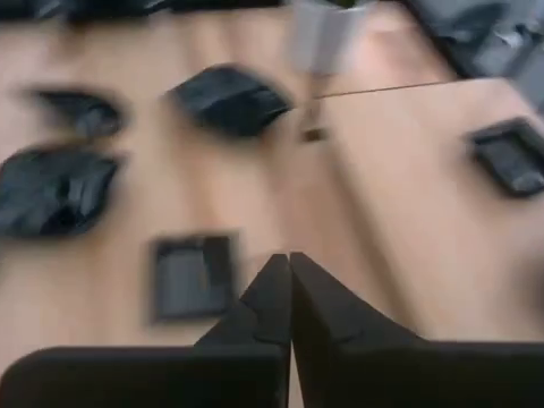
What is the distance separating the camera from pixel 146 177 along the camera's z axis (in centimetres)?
29.6

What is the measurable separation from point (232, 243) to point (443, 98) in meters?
0.222

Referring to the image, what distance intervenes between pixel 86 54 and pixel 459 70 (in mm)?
394

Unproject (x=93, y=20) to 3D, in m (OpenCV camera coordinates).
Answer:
(-0.191, -0.196, 0.385)

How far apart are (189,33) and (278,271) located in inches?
14.86

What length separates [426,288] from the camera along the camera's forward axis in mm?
233

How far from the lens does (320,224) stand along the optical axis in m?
0.298

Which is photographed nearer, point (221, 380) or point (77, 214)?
point (221, 380)

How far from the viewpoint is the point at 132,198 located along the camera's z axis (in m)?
0.284

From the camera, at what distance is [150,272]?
0.255 metres

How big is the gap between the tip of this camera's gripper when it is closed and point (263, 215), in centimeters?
18.5

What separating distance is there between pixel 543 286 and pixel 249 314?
25.5 centimetres

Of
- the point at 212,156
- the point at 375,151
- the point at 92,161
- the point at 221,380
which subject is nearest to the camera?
the point at 221,380

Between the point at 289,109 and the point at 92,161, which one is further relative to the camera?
the point at 289,109

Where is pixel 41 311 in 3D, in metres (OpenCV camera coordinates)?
(-0.150, 0.070, 0.231)

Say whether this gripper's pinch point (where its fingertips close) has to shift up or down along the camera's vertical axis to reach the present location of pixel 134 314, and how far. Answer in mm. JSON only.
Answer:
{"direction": "down", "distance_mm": 54}

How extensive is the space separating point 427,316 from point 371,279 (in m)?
0.060

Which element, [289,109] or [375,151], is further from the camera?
[289,109]

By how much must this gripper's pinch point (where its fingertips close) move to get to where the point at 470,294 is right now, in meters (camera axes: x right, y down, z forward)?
(0.119, 0.037, 0.126)

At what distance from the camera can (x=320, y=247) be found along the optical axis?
0.287 meters

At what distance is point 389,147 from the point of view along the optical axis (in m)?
0.288

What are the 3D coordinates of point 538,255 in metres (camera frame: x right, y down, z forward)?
(0.181, 0.035, 0.257)

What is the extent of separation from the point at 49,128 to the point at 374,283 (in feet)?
0.970

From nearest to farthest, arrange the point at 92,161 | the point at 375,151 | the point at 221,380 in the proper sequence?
the point at 221,380
the point at 92,161
the point at 375,151

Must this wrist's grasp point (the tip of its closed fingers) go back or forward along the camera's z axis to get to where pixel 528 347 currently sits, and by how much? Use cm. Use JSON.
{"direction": "back", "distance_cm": 7.1}

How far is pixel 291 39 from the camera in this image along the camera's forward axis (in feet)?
1.262

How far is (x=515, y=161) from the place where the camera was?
28.7cm
